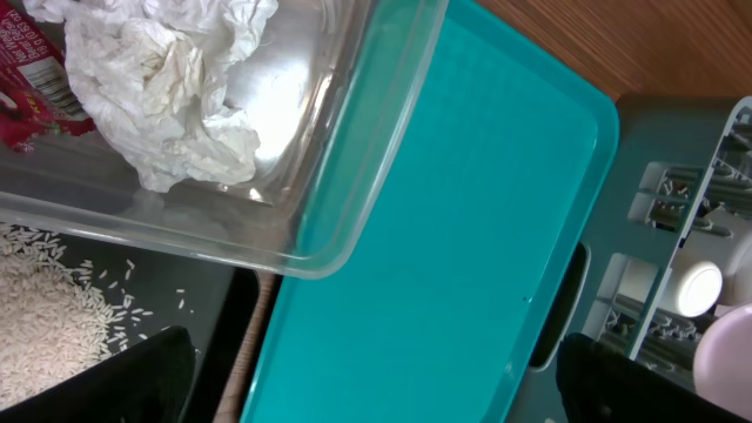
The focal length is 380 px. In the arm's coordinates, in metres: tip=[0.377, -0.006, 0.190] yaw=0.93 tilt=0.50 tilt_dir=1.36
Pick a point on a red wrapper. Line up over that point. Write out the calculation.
Red wrapper: at (40, 106)
Going straight down, the gripper lands at: (251, 196)
Offset right in the image ~ -0.097 m
Offset up in the image ~ 0.058 m
Image right, in the arm's axes = (cos(yaw), sin(yaw)) = (cos(0.93), sin(0.93)) = (0.598, 0.802)
Image up, in the arm's axes = (-sin(yaw), cos(yaw)) = (-0.802, 0.598)
Move = offset right * image right + offset up * image up = -0.097 * (0.598, 0.802) + 0.058 * (-0.802, 0.598) = (-0.105, -0.043) m
Target = tip + move = (0.377, -0.006) + (-0.105, -0.043) = (0.272, -0.049) m
Length of the move = sqrt((-0.105)**2 + (-0.043)**2) = 0.113 m
Already lined up (within 0.02 m)? 0.113 >= 0.02, so no
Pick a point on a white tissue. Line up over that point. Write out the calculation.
White tissue: at (153, 48)
Going straight down, the gripper lands at: (251, 196)
Offset right in the image ~ -0.046 m
Offset up in the image ~ 0.084 m
Image right, in the arm's axes = (cos(yaw), sin(yaw)) = (cos(0.93), sin(0.93)) = (0.598, 0.802)
Image up, in the arm's axes = (-sin(yaw), cos(yaw)) = (-0.802, 0.598)
Move = offset right * image right + offset up * image up = -0.046 * (0.598, 0.802) + 0.084 * (-0.802, 0.598) = (-0.095, 0.013) m
Target = tip + move = (0.377, -0.006) + (-0.095, 0.013) = (0.282, 0.007) m
Length of the move = sqrt((-0.095)**2 + 0.013**2) = 0.096 m
Already lined up (within 0.02 m)? 0.096 >= 0.02, so no
